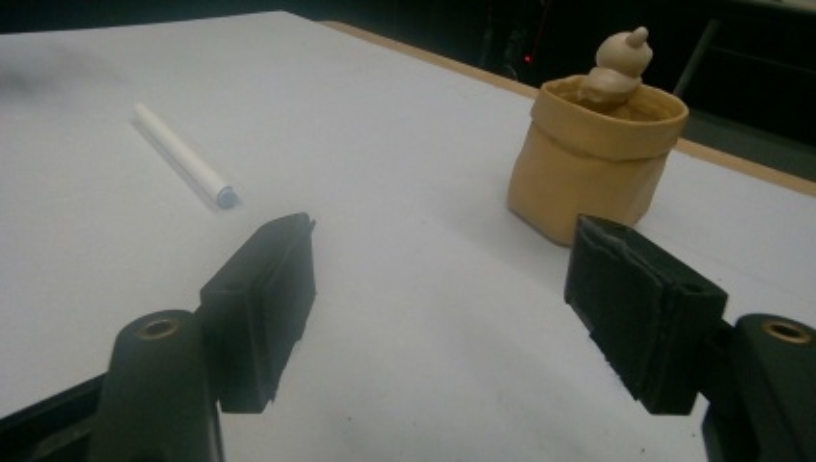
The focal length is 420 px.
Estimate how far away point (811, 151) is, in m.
1.253
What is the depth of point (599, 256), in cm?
8.6
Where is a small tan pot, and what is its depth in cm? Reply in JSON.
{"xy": [589, 160], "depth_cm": 20.5}
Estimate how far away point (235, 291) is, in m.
0.066
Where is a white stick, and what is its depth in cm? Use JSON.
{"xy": [204, 176], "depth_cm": 24.4}
